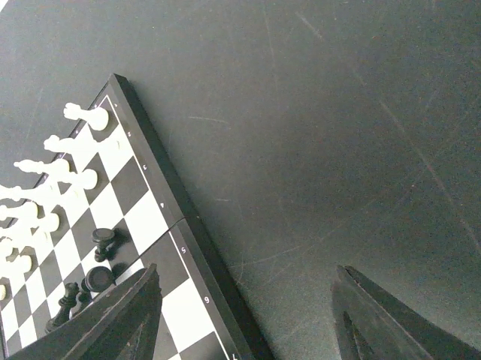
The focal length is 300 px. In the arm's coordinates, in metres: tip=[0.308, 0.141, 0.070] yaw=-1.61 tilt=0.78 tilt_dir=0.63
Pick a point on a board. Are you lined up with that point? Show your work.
Board: at (139, 198)
Going straight down, the gripper lands at: (311, 260)
Offset right in the image ≈ -0.113 m
Offset up in the image ≈ 0.036 m
Image right, in the arm's axes = (cos(yaw), sin(yaw)) = (cos(-1.61), sin(-1.61)) = (-0.039, -0.999)
Image up, in the arm's axes = (-sin(yaw), cos(yaw)) = (0.999, -0.039)
Move = offset right · image right + offset up · image up = -0.113 · (-0.039, -0.999) + 0.036 · (0.999, -0.039) = (0.040, 0.111) m
New position = tip + move = (0.308, 0.141) + (0.040, 0.111) = (0.348, 0.252) m
Length of the move = √(0.040² + 0.111²) = 0.118 m
Lined up (within 0.02 m)? 0.118 ≥ 0.02, so no
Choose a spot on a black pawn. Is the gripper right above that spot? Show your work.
Black pawn: at (102, 236)
Going straight down, the gripper lands at: (311, 260)
Offset right in the image ≈ -0.137 m
Offset up in the image ≈ 0.010 m
Image right, in the arm's axes = (cos(yaw), sin(yaw)) = (cos(-1.61), sin(-1.61)) = (-0.039, -0.999)
Image up, in the arm's axes = (-sin(yaw), cos(yaw)) = (0.999, -0.039)
Move = offset right · image right + offset up · image up = -0.137 · (-0.039, -0.999) + 0.010 · (0.999, -0.039) = (0.015, 0.136) m
New position = tip + move = (0.308, 0.141) + (0.015, 0.136) = (0.323, 0.277) m
Length of the move = √(0.015² + 0.136²) = 0.137 m
Lined up (within 0.02 m)? 0.137 ≥ 0.02, so no
